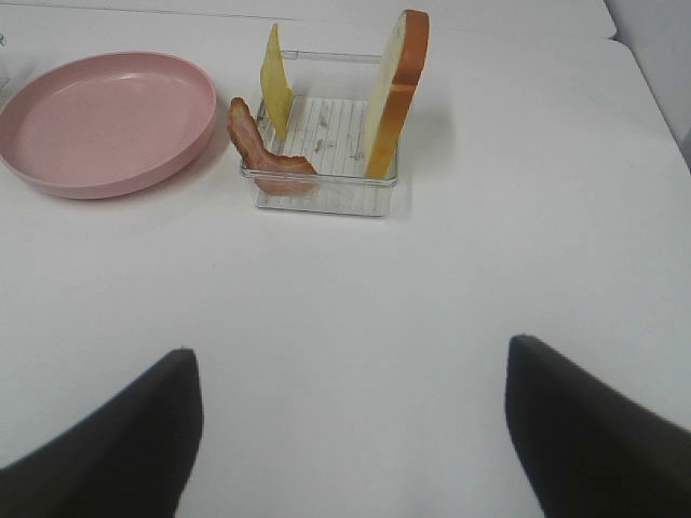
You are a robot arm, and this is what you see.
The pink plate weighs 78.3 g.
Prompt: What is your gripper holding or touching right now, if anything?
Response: Nothing, it's empty

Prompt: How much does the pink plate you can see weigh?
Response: 78.3 g

Prompt: Tell me how far into the scene the pink plate @ (65, 183) sits, measured from the camera. Reply in plain English.
Response: Roughly 48.5 cm.

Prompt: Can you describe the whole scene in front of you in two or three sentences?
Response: A pink plate and a small clear bin sit on a white tabletop. The bin holds what look like a slice of bread, a thin yellow slice and a reddish-brown strip resembling bacon. My two dark gripper fingers appear blurred at the bottom of the view, and much of the table is bare.

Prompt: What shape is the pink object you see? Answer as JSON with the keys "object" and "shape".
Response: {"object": "pink plate", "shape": "round"}

